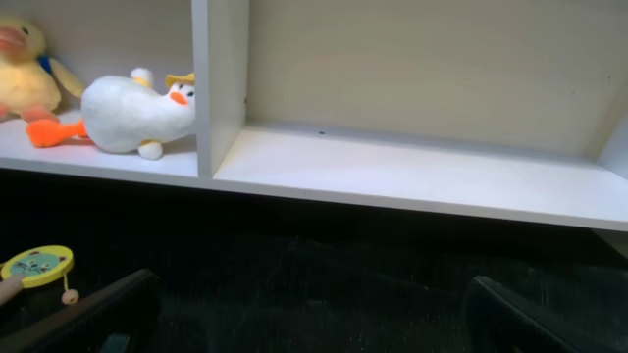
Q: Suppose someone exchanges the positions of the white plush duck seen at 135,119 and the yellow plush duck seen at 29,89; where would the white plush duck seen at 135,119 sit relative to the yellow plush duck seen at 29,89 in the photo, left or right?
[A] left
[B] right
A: [A]
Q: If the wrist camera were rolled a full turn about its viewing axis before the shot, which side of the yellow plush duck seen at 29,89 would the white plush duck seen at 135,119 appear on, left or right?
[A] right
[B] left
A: [A]
